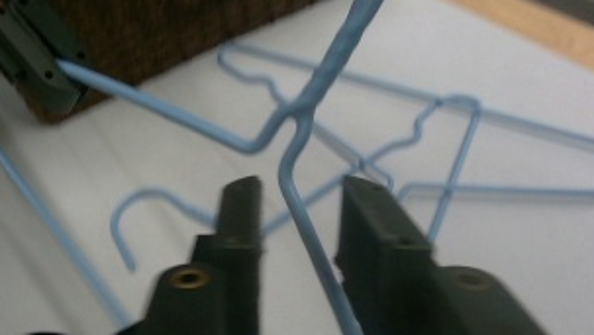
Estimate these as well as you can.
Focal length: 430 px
How distant is pixel 481,224 from pixel 108,191?
A: 26 cm B: 49 cm C: 181 cm D: 94 cm
Answer: A
Tell me the distance from the viewpoint to pixel 481,224.
A: 51 cm B: 29 cm
Answer: B
How far is pixel 71,324 from where the picture was taken?
A: 24 cm B: 49 cm C: 101 cm
Answer: A
